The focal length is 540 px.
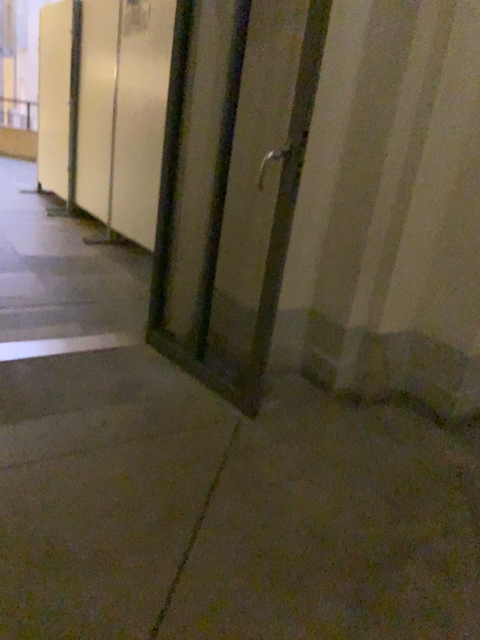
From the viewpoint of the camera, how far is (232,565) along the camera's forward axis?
1421mm

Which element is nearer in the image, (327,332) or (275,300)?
(275,300)

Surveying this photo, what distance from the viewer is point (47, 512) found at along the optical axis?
151 centimetres

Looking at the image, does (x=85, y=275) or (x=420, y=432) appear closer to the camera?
(x=420, y=432)

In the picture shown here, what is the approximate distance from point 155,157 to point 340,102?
6.27ft

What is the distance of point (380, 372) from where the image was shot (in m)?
2.41

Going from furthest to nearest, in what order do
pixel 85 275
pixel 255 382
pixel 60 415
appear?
pixel 85 275 → pixel 255 382 → pixel 60 415

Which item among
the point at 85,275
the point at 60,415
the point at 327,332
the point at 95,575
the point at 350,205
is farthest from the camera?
the point at 85,275

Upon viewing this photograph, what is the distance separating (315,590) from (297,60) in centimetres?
163

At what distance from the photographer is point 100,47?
179 inches

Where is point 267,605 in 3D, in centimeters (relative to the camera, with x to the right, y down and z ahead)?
(7, 71, 131)

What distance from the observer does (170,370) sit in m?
2.46

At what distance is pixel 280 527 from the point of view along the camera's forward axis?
1.58 meters

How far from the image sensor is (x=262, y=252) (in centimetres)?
232

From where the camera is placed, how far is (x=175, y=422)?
205 cm

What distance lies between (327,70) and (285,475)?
1583mm

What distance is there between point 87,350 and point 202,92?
4.30 feet

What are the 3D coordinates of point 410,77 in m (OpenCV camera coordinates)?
(0.65, -0.89, 2.03)

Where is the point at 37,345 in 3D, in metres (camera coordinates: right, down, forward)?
(-0.94, 0.15, 2.51)

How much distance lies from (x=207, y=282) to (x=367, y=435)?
930 mm

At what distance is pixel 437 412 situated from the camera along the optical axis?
238cm

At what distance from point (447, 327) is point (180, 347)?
4.07 ft

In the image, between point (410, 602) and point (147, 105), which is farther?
point (147, 105)
